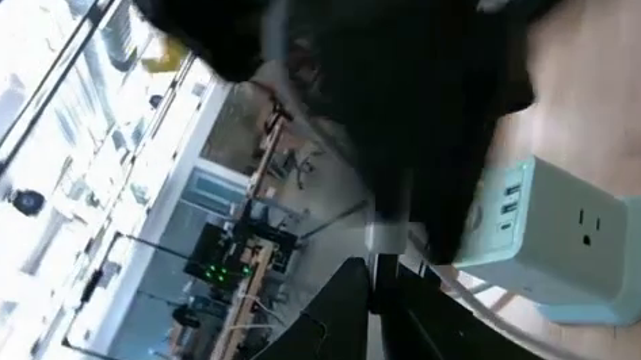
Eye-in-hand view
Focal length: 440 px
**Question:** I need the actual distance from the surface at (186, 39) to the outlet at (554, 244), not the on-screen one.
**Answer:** 0.21 m.

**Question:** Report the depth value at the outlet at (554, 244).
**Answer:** 0.23 m.

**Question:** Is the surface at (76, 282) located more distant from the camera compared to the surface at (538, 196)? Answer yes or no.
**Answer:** Yes.

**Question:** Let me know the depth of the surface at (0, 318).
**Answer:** 3.47 m.

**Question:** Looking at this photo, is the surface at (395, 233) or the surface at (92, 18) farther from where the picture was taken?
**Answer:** The surface at (92, 18).

